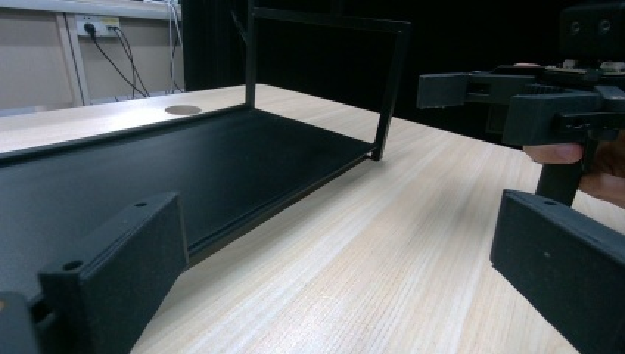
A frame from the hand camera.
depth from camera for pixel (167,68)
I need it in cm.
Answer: 172.2 centimeters
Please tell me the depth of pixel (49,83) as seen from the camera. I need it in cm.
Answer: 130.0 centimeters
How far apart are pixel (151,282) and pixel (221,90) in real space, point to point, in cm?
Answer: 57.9 centimeters
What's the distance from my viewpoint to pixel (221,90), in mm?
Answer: 603 millimeters
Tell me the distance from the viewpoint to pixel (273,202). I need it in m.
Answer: 0.240 meters
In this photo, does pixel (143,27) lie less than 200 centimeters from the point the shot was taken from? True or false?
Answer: True
